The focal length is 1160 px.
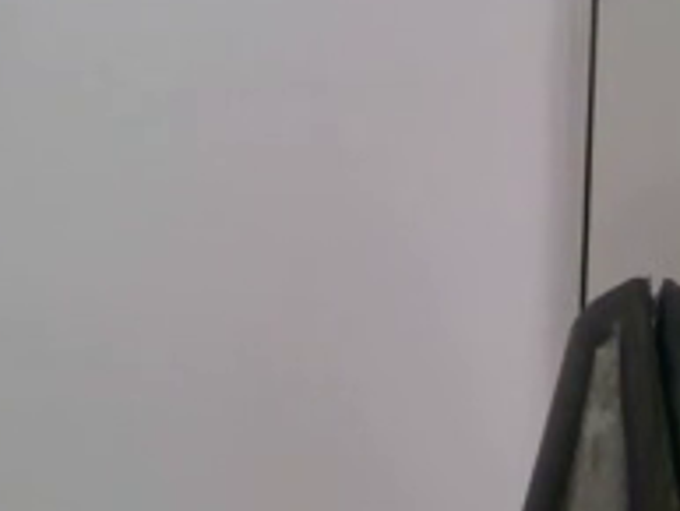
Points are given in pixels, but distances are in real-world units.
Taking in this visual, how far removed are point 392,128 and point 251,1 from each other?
11.1 centimetres

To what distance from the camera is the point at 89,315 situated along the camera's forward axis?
2.817ft

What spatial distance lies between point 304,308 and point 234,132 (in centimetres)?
13.7

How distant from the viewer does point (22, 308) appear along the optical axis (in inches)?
33.94

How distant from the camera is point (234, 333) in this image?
850 mm

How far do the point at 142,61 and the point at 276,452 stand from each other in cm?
31.9

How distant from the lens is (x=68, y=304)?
2.804 feet

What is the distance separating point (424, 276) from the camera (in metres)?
0.800

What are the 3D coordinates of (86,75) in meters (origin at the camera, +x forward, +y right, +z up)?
(0.758, -0.148, 0.107)

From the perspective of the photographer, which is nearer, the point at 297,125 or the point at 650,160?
the point at 650,160

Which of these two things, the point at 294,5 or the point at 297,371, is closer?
the point at 294,5

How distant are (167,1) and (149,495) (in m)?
0.409

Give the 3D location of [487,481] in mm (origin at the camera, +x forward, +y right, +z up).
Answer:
(898, 115, -176)

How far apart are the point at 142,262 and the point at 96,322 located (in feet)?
0.217

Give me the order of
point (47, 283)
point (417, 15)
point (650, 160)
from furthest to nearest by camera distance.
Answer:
point (47, 283) > point (417, 15) > point (650, 160)

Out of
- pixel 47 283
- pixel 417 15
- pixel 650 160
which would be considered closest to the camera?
pixel 650 160

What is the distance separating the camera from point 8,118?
0.782m

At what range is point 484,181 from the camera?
754 millimetres

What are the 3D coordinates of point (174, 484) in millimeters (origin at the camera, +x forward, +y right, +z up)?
(940, -127, -181)

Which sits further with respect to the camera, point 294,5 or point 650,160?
point 294,5

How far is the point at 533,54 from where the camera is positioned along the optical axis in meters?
0.695

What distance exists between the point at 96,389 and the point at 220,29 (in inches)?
12.04

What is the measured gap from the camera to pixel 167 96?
0.758 metres
